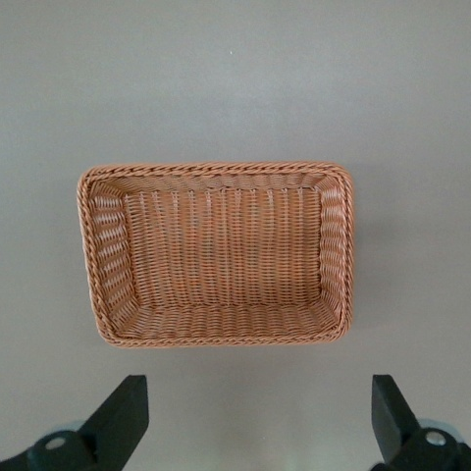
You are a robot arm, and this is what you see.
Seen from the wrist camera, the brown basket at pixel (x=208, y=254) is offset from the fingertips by 100 mm left.
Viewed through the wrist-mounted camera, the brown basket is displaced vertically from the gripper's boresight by 7 mm up.
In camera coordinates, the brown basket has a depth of 547 mm.
